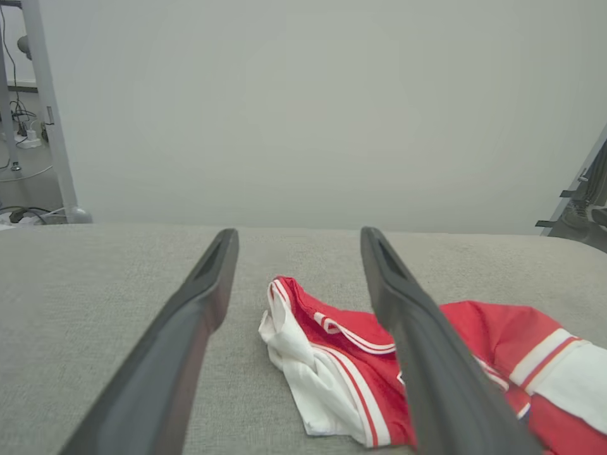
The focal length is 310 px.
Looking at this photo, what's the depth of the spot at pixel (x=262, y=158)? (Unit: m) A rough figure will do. 0.64
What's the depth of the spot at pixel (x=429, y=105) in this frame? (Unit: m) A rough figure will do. 0.63
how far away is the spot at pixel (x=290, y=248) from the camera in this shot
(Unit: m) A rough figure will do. 0.42
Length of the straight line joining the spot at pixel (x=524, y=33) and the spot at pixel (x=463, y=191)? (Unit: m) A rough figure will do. 0.34
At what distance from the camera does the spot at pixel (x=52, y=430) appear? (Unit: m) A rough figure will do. 0.19
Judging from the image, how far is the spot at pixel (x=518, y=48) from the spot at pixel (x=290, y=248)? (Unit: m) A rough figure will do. 0.60
